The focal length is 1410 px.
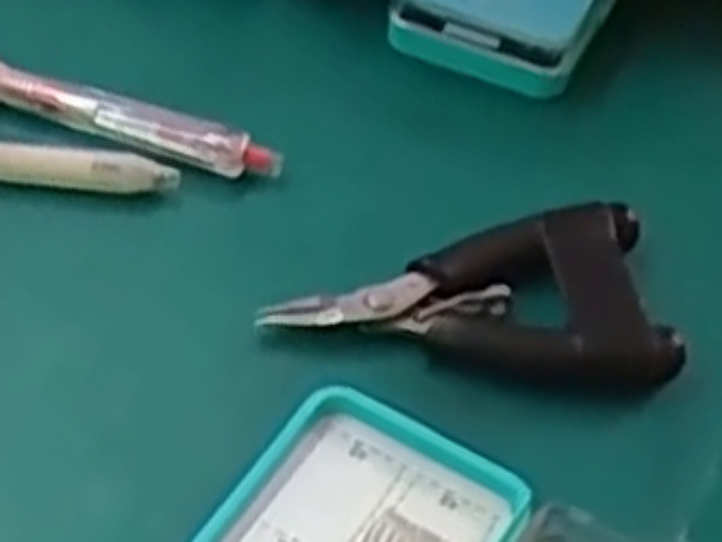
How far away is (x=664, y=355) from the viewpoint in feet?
1.121

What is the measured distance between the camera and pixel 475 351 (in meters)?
0.345

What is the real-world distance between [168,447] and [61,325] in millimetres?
48

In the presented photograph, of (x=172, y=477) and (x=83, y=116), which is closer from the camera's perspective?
(x=172, y=477)

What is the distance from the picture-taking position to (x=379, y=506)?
0.310 m

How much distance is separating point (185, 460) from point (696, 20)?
8.15 inches

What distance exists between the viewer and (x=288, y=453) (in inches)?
12.59

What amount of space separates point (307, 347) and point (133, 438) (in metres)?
0.048

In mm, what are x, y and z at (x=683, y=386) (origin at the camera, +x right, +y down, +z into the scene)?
(78, 28, 347)

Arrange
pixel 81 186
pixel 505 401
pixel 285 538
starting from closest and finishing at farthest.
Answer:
pixel 285 538, pixel 505 401, pixel 81 186

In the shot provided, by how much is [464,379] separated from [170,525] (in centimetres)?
8.0

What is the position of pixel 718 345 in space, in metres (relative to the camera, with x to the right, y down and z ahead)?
(0.087, 0.018, 0.353)

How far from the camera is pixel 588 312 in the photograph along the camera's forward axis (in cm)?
34.6

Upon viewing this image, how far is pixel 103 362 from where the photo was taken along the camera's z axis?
1.141 feet

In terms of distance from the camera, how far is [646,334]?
0.344m

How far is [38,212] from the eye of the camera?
36.8 cm

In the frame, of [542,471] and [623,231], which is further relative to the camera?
[623,231]

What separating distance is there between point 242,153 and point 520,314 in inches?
3.41

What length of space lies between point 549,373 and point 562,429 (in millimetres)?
16

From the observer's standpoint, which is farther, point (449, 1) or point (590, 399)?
point (449, 1)

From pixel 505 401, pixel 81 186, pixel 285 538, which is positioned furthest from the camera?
pixel 81 186

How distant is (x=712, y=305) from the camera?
14.25 inches

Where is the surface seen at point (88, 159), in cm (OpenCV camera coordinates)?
(-7.2, -2.9, 37.0)
